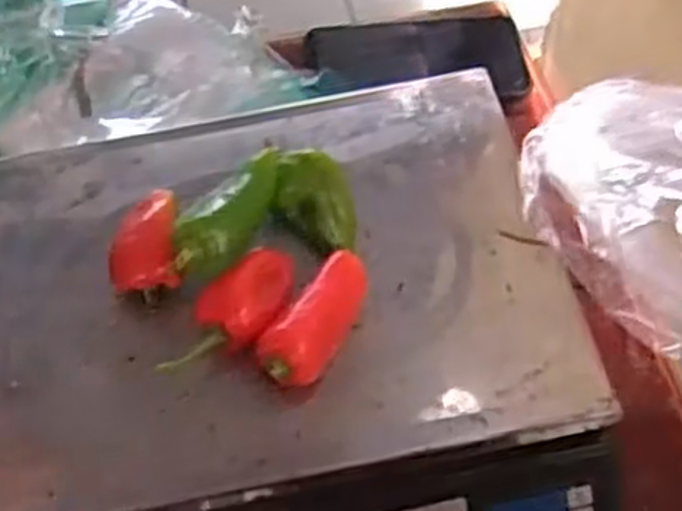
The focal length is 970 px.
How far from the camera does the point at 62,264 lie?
541mm

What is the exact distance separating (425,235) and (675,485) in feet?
0.718

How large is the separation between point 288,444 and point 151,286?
112 mm

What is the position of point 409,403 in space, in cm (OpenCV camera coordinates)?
(3.5, 7.8, 52.3)

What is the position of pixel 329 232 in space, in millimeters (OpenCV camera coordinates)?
(-7, -13, 541)

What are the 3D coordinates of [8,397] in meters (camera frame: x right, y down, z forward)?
(-0.177, 0.076, 0.502)

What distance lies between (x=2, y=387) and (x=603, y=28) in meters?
0.452

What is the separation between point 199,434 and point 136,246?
0.349 feet

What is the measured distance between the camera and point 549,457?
543 millimetres

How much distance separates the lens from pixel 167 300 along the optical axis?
0.527 m

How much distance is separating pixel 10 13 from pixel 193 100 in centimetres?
14.9

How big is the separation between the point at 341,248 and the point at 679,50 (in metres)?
0.233

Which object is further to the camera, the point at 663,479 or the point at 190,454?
the point at 663,479

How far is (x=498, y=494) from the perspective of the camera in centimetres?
53.7

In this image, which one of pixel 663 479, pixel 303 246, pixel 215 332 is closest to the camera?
pixel 215 332

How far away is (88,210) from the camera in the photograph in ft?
1.833

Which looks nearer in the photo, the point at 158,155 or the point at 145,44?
the point at 158,155

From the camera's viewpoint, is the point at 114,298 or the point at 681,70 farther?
the point at 681,70

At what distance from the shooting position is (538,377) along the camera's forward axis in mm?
530

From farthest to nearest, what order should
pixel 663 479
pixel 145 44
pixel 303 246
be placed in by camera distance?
pixel 145 44, pixel 663 479, pixel 303 246

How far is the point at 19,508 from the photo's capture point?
0.473 metres

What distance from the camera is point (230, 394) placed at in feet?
1.691

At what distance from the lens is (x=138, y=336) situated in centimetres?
52.1
